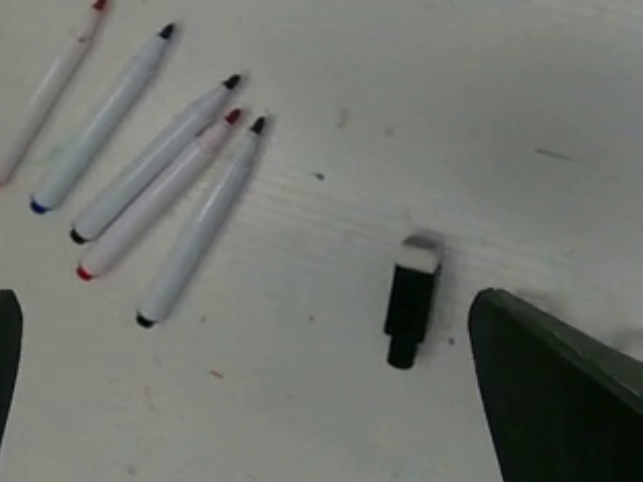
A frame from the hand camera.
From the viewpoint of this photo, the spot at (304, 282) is 27.2cm away.
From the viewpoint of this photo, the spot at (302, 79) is 25.5cm away.
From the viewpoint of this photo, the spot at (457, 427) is 26.8cm away.
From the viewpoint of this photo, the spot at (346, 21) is 24.6cm away.
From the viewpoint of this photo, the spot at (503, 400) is 13.5cm away.
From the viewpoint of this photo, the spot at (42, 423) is 32.3cm away.
